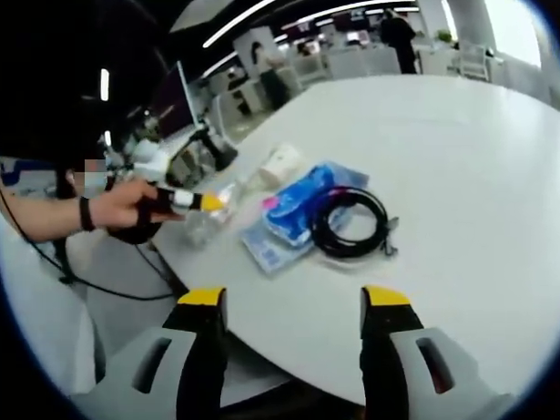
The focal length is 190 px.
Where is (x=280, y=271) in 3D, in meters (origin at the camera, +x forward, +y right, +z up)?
(0.258, 0.000, -0.084)

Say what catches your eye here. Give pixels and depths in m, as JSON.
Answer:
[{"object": "flat printed packet", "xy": [271, 253], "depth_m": 0.266}, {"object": "bottle", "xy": [206, 226], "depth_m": 0.406}, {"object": "cup", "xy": [280, 162], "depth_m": 0.364}]

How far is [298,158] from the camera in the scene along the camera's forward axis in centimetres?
37.8

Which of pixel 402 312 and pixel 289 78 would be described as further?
pixel 289 78

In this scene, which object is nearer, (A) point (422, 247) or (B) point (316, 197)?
(A) point (422, 247)

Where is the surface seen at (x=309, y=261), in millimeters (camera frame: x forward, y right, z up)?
(250, 39, -68)

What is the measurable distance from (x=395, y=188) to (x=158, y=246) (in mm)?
557

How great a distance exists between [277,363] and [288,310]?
70mm

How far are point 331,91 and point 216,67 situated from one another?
446.2 centimetres

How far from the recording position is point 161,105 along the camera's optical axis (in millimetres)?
587

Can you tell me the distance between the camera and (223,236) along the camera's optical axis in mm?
359

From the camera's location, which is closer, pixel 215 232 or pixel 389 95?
pixel 215 232

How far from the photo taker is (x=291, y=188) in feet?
1.10

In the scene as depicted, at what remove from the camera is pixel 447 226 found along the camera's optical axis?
0.18 metres

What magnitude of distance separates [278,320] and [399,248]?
17.3cm

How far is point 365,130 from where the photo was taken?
0.41 meters

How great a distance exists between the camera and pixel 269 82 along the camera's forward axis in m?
2.91

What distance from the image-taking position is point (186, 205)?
0.30m
